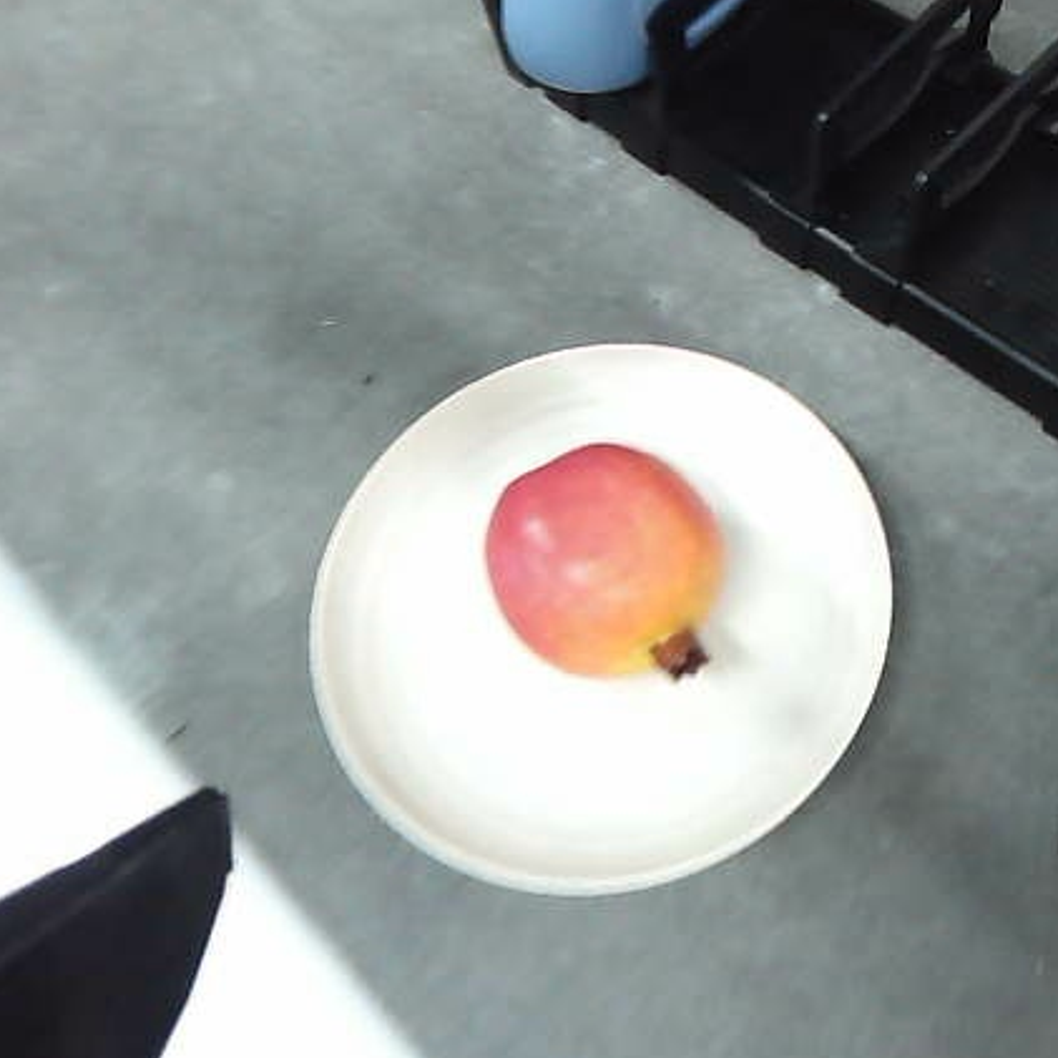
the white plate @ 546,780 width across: 200 mm
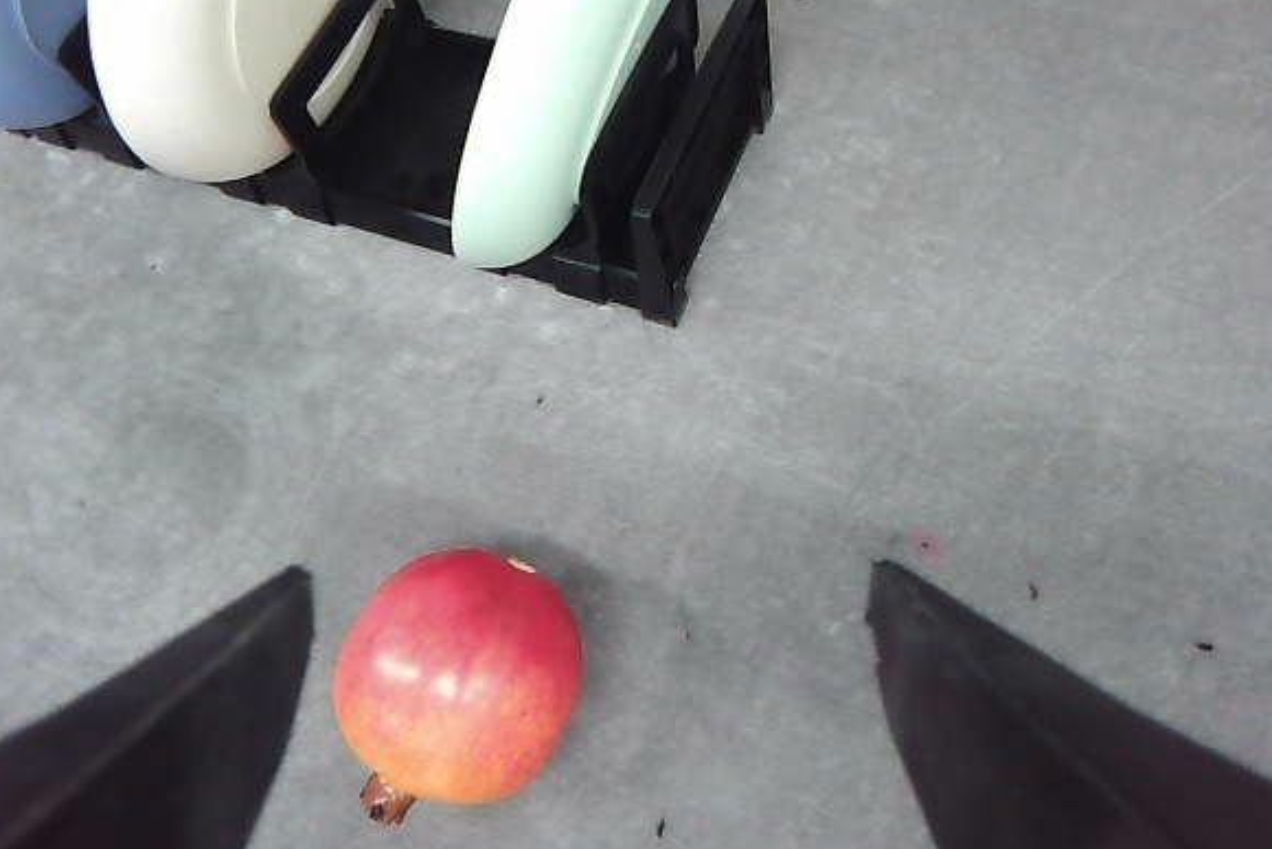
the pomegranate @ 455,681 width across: 79 mm
